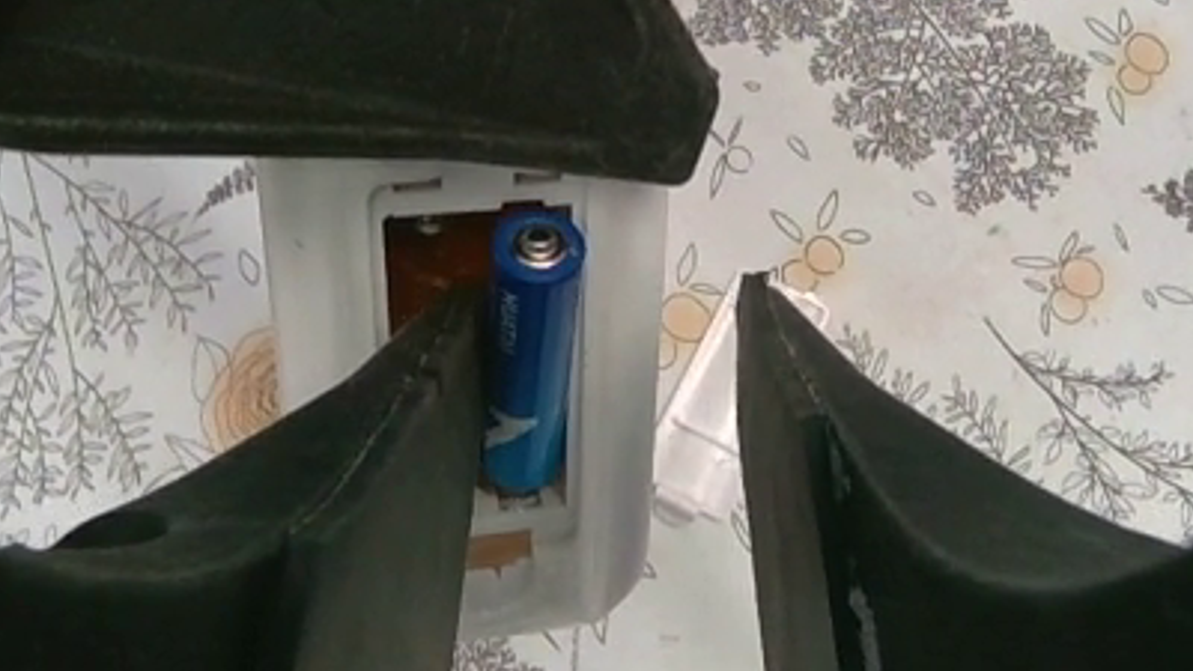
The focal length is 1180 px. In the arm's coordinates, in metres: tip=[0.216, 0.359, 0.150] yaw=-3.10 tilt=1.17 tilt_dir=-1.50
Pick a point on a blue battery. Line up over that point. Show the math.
Blue battery: at (538, 243)
Spot straight below the gripper: (610, 315)
Gap right in the picture ≈ -0.006 m
Gap up in the picture ≈ 0.004 m
Picture right, in the arm's axes = (cos(yaw), sin(yaw)) = (cos(-3.10), sin(-3.10)) = (-0.999, -0.042)
Picture up, in the arm's axes = (-sin(yaw), cos(yaw)) = (0.042, -0.999)
Move = gap right × picture right + gap up × picture up = -0.006 × (-0.999, -0.042) + 0.004 × (0.042, -0.999) = (0.006, -0.004) m
Target = tip + move = (0.216, 0.359) + (0.006, -0.004) = (0.222, 0.355) m
Length of the move = √(0.006² + (-0.004)²) = 0.007 m
Already lined up (within 0.02 m)? 0.007 < 0.02, so yes
